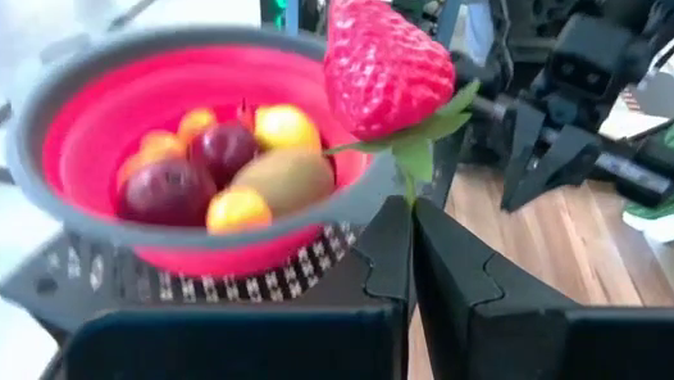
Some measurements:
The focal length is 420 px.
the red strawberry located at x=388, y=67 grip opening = 3.2cm.
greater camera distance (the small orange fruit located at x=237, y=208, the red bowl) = The red bowl.
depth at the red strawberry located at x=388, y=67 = 9.5cm.
